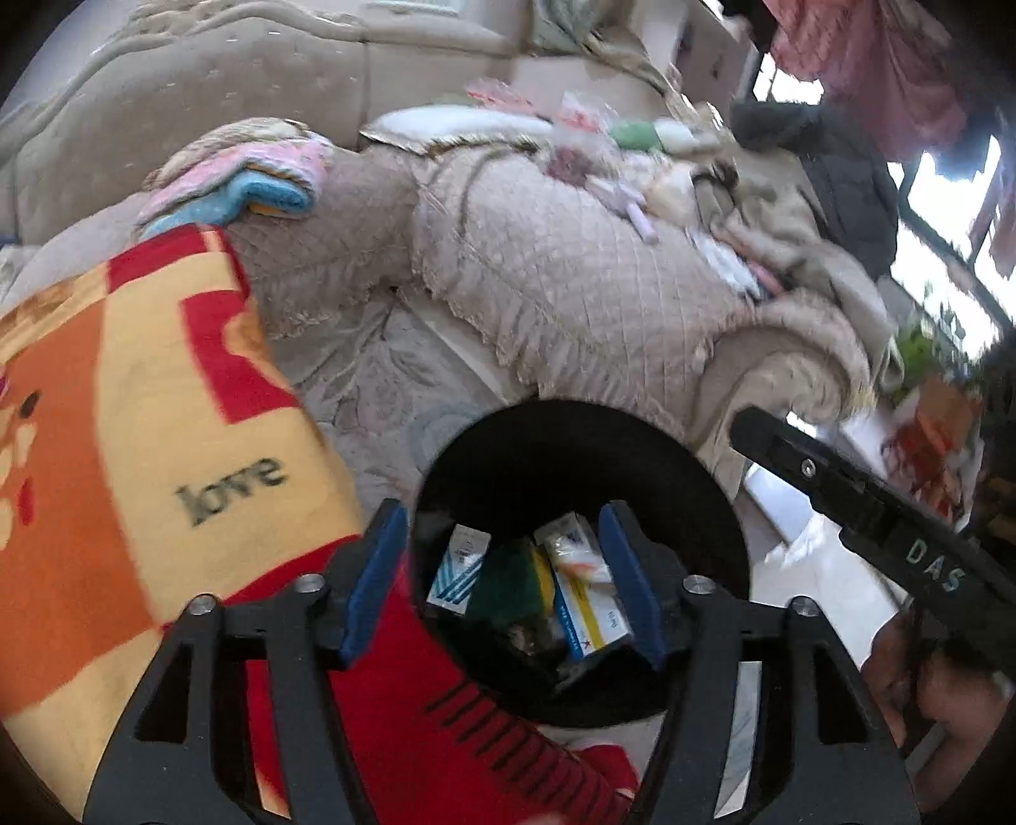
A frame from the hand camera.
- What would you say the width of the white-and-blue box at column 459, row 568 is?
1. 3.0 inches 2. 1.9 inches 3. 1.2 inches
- 3
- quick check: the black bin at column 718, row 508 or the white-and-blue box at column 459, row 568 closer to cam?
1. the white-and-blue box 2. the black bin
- 2
